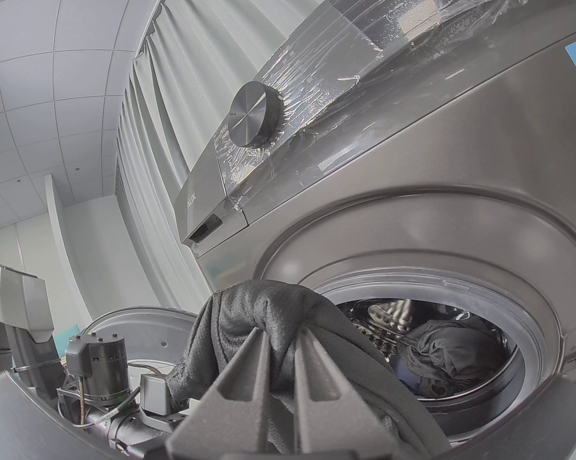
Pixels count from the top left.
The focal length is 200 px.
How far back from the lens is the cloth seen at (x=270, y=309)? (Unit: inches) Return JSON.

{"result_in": 3.1}

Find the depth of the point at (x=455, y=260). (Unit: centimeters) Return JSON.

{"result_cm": 12.2}

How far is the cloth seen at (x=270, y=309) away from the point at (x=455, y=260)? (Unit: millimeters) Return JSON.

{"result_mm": 138}

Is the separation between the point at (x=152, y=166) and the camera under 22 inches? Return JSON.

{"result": false}

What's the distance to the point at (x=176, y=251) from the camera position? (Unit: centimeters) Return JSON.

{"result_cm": 144.9}

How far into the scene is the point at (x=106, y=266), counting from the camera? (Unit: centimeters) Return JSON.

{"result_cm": 284.4}

